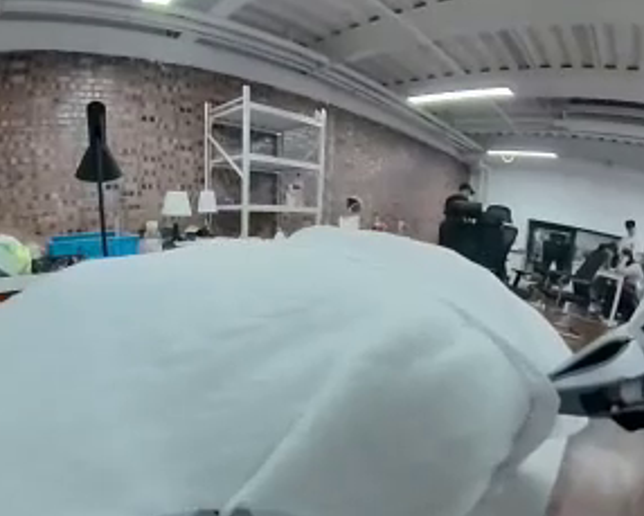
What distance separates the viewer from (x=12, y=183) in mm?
1944

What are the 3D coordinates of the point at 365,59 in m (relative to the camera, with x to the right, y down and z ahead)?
(0.634, -2.459, 4.315)

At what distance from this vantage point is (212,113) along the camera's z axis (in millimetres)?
3092

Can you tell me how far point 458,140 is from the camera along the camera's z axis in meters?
6.225

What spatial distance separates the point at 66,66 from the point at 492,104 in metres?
5.392

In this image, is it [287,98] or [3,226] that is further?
[287,98]

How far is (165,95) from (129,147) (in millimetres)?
609

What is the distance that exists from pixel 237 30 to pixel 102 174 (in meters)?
2.693

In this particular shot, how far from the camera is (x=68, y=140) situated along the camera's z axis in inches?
88.93

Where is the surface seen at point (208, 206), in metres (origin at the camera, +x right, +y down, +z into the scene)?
(-0.865, -0.433, 2.630)

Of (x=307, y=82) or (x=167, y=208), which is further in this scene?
(x=307, y=82)

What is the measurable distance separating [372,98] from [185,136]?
2664 millimetres

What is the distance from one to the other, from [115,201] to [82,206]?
0.294 m

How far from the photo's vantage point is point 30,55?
1.972 m

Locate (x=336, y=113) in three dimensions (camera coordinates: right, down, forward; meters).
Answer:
(0.236, -1.833, 4.512)

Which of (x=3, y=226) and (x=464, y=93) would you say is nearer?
(x=3, y=226)

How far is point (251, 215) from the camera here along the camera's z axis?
3669 mm

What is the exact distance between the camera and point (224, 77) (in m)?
3.285

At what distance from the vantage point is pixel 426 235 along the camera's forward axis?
653.4cm

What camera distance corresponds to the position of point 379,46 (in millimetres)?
3511

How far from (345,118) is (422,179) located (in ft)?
6.970
